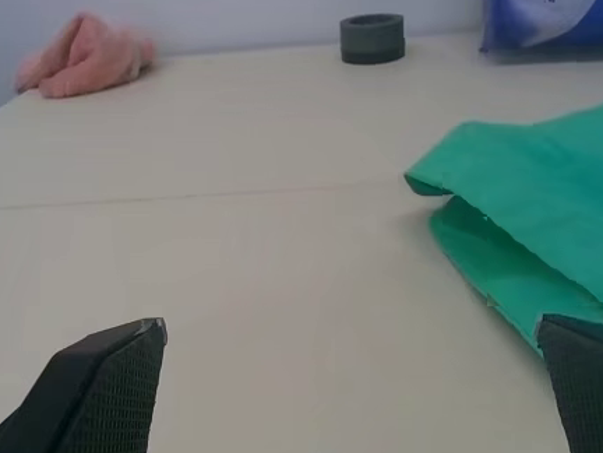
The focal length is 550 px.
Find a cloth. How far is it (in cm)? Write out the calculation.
Pixel: (92, 56)
Edge pixels: (20, 69), (146, 38)
Apparent size = sqrt((146 - 20)^2 + (69 - 38)^2) = 130 px
True size: about 14.0 cm
Depth = focal length * true size / apparent size = 550 * 14.0 / 130 = 59.2 cm
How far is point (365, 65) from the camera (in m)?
0.535
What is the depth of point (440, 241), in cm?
25.1
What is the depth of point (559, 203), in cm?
22.8
